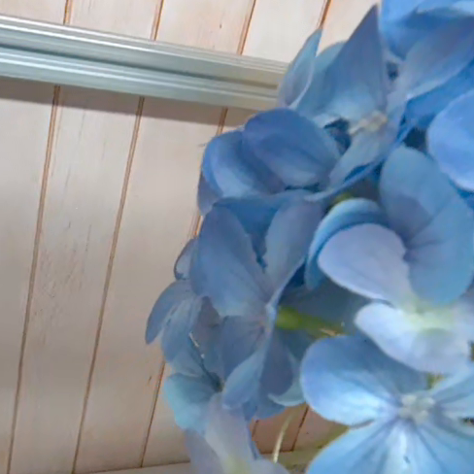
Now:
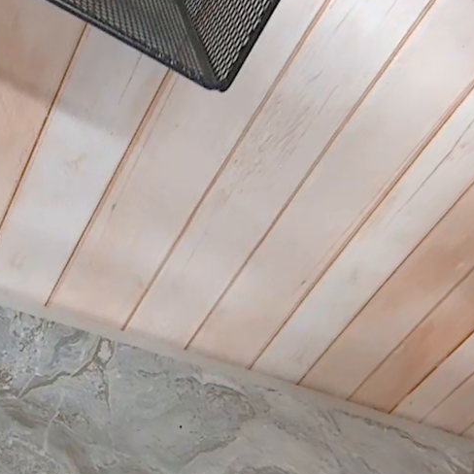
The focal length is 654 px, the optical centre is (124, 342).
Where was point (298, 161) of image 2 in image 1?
[91, 291]
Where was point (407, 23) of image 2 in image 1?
[123, 159]
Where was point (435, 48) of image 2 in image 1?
[156, 167]
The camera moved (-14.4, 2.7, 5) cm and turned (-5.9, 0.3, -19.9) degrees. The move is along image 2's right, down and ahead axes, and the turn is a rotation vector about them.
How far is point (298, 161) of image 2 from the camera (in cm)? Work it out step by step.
In image 1: (91, 291)
Lens distortion: small, but non-square pixels can throw off triangulation
Depth by eye ≈ 52.0 cm
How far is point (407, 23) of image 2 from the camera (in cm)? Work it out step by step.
In image 1: (123, 159)
Lens distortion: small, but non-square pixels can throw off triangulation
Depth by eye ≈ 45.7 cm
